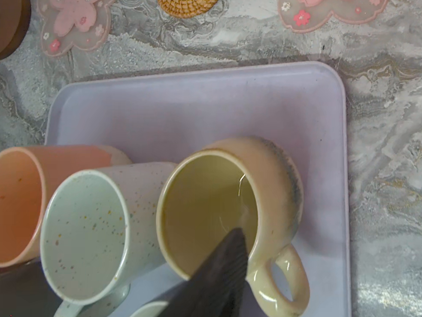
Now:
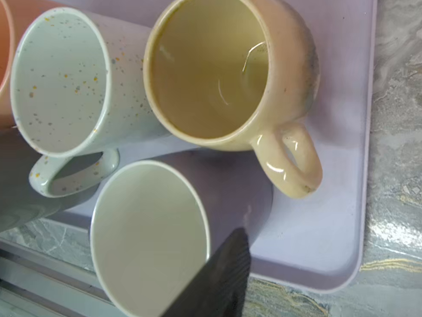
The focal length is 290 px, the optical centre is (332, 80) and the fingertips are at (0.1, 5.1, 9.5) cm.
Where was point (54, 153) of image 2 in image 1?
[77, 300]
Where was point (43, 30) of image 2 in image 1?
[70, 187]
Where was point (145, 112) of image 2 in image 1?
[156, 251]
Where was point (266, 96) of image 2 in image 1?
[257, 241]
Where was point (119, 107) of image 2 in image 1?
[135, 253]
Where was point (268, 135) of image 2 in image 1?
[261, 271]
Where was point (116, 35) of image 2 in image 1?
[132, 189]
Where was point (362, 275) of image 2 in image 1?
out of view
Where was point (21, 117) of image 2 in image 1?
[48, 267]
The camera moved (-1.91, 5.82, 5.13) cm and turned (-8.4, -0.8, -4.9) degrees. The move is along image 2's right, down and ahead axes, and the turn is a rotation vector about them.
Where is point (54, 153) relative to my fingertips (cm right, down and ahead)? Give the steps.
In image 1: (77, 300)
Lens distortion: small, but non-square pixels can throw off triangulation
Depth ≈ 18.2 cm
Right of the camera ≈ -17.6 cm
Down from the camera ≈ 4.3 cm
Offset = (right, down, depth) - fingertips = (-17.6, 4.3, 18.2) - (0.1, 5.1, 9.5) = (-17.7, -0.8, 8.7) cm
Is that point where the fingertips would close? no
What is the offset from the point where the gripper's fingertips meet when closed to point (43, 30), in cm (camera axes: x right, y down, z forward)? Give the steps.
In image 1: (70, 187)
Lens distortion: small, but non-square pixels can throw off triangulation
Depth ≈ 19.6 cm
Right of the camera ≈ -19.7 cm
Down from the camera ≈ -3.1 cm
Offset = (right, down, depth) - fingertips = (-19.7, -3.1, 19.6) - (0.1, 5.1, 9.5) = (-19.8, -8.2, 10.1) cm
Is that point where the fingertips would close? no
